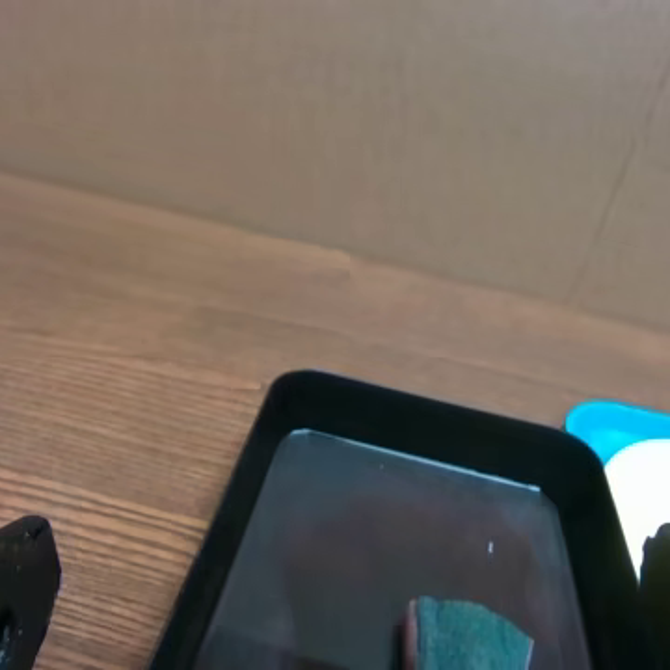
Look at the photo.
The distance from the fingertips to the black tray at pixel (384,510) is 23.9 cm.
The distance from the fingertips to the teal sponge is 17.3 cm.
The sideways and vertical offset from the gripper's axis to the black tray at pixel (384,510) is 1.7 cm right and 15.5 cm down.
